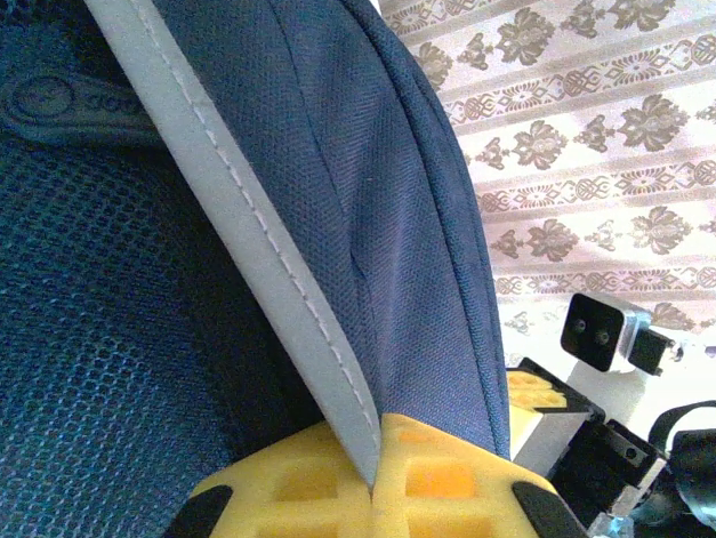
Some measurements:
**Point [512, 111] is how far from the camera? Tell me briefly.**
Approximately 61.7 cm.

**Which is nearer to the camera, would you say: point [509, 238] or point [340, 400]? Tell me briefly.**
That's point [340, 400].

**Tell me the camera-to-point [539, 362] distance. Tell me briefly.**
About 74.5 cm.

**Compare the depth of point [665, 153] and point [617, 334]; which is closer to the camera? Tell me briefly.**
That would be point [617, 334].

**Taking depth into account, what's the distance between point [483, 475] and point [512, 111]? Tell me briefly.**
Just about 63.7 cm.

